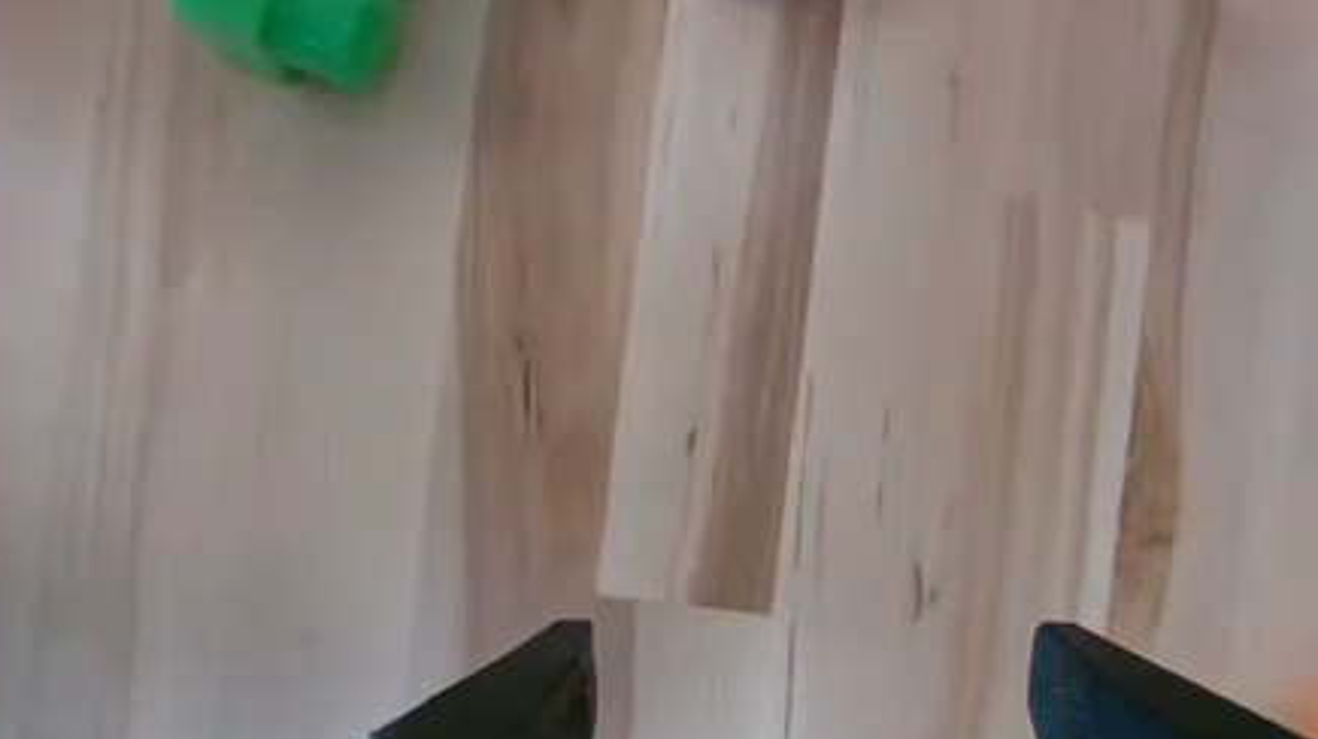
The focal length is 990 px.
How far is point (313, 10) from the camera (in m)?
0.215
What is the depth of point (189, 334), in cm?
23.6
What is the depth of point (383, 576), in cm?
24.0
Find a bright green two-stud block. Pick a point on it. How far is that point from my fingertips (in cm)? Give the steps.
Where the fingertips would meet: at (835, 675), depth ≈ 11.0 cm
Bright green two-stud block: at (295, 7), depth ≈ 21.4 cm
Ahead = object depth − fingertip depth = 21.4 − 11.0 = 10.4 cm
Right of the fingertips ≈ -10.9 cm
Down from the fingertips ≈ -12.8 cm
Total distance = √(ahead² + right² + down²) = √(10.4² + (-10.9)² + (-12.8)²) = 19.8 cm
